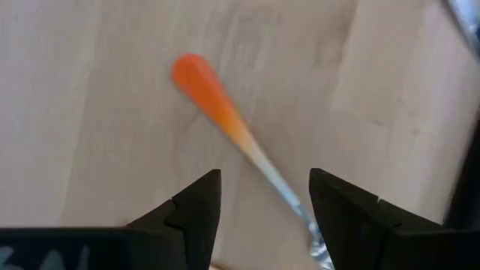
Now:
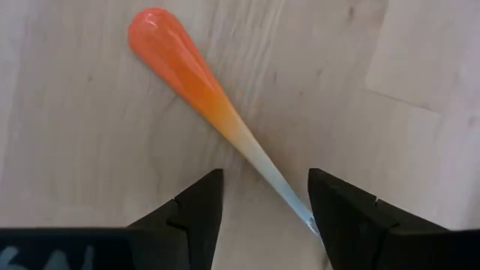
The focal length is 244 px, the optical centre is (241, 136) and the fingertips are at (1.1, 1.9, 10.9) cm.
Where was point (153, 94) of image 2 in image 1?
[182, 111]
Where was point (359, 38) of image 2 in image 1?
[325, 75]
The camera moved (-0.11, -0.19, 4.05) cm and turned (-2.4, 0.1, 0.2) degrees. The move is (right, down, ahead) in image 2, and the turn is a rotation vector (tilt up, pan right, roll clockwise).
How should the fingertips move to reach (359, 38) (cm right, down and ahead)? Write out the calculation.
Match in image 1: (325, 75)
Lens distortion: small
Without the rotation = (325, 75) rotated by (2.4, -0.1, -0.2) degrees = (325, 64)
Parallax in x = 325 - 359 = -34 px
Pixels from centre = 325 - 241 = 84 px
Depth = (focal length × move right - pixels from centre × move ahead) / parallax = (244 × (-0.11) - 84 × 4.05) / (-34) = (-26.84 - 340.2) / (-34) = -367.04 / (-34) = 10.8 cm
Right of the camera = (x - centre x) × depth / focal length = (359 - 241) × 10.8 / 244 = 5.2 cm
Down from the camera = (y - centre y) × depth / focal length = (38 - 136) × 10.8 / 244 = -4.3 cm
Offset = (right, down, depth) - fingertips = (5.2, -4.3, 10.8) - (1.1, 1.9, 10.9) = (4.1, -6.2, -0.1) cm
Between the fingers? no
